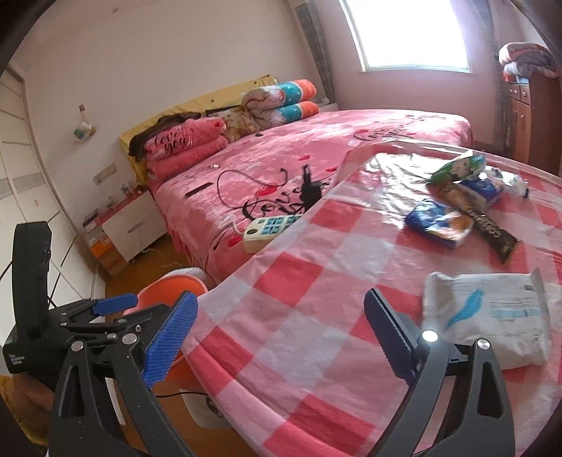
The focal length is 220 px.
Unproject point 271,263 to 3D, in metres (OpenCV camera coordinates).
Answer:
(-0.013, 0.035, 0.240)

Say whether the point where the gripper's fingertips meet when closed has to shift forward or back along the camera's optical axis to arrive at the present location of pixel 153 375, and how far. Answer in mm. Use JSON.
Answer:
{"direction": "back", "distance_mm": 71}

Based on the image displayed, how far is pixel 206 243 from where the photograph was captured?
1.907 feet

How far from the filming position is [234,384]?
0.141 metres

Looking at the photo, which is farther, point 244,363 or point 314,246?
point 314,246

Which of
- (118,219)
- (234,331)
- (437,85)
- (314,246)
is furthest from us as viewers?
(437,85)

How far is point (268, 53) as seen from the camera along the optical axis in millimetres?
2055

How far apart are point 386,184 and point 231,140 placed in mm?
1688

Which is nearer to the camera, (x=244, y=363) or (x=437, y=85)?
(x=244, y=363)

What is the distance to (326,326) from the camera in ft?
0.538

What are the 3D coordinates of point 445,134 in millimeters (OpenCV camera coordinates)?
(707, -428, 671)

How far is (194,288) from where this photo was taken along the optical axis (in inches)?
14.49

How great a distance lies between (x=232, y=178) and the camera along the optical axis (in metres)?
0.903

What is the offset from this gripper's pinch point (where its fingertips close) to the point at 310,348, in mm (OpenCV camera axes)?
(21, 55, 23)

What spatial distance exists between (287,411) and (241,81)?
269.3 centimetres

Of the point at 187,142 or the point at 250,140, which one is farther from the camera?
the point at 250,140

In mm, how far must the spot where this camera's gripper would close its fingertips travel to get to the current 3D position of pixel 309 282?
82

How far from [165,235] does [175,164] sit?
63.9cm

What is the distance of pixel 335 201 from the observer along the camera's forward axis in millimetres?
298

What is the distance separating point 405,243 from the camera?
20.4 centimetres

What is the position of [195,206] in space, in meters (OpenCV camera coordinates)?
(-0.325, -0.096, 0.759)

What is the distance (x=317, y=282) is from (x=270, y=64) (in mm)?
2895

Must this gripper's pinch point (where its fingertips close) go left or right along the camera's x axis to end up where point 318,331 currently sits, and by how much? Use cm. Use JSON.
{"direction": "right", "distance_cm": 2.8}

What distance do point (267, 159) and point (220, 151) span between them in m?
0.769

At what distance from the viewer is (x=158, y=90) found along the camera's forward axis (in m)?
1.510

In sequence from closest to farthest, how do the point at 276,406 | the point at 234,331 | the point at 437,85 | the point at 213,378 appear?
the point at 276,406 < the point at 213,378 < the point at 234,331 < the point at 437,85

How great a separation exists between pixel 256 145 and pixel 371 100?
77.53 inches
